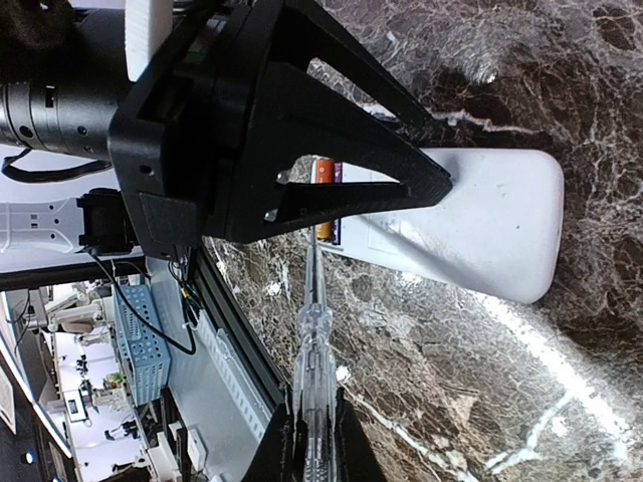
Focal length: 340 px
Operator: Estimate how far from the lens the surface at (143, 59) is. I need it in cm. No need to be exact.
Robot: The surface at (143, 59) sits about 7 cm away.
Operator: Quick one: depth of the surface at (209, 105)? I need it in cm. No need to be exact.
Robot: It's about 7 cm away.
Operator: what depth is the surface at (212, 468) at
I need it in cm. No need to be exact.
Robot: Estimated at 53 cm.
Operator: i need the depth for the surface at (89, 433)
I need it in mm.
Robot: Approximately 2602 mm.
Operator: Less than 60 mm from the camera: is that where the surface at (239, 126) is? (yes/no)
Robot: no
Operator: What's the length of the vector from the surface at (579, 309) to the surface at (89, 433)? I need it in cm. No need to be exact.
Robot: About 393 cm, straight-line.
